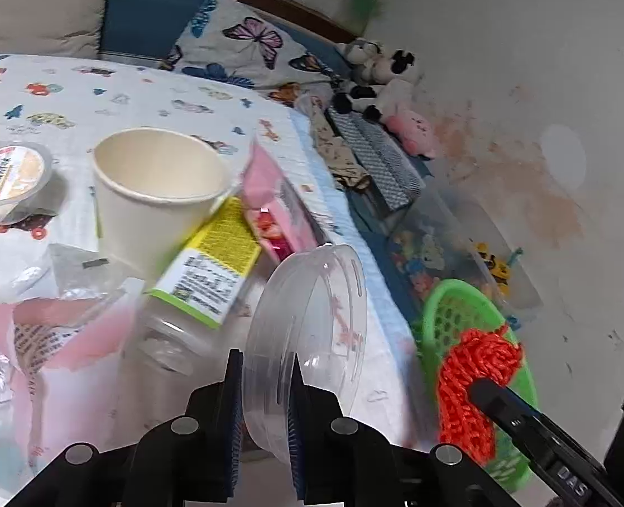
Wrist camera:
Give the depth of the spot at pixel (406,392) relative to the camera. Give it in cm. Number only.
26.2
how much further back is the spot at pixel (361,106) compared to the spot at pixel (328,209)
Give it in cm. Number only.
83.3
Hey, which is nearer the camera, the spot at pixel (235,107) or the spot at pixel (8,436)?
spot at pixel (8,436)
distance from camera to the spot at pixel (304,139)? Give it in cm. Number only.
47.5
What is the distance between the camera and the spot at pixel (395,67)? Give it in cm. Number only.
115.0
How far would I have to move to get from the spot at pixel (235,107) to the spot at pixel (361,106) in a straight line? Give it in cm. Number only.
89.7
